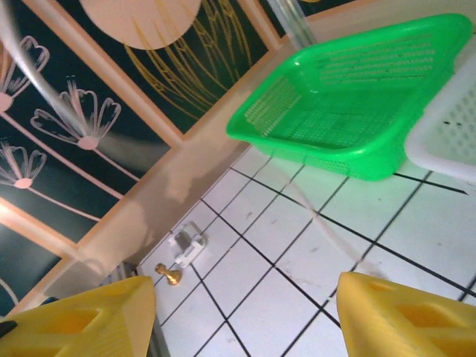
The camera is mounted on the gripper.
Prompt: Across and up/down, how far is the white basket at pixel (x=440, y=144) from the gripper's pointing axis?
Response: Right by 7.6 inches, down by 0.8 inches

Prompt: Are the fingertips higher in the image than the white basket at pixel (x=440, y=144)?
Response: No

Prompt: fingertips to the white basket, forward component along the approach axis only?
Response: Roughly 7.9 inches

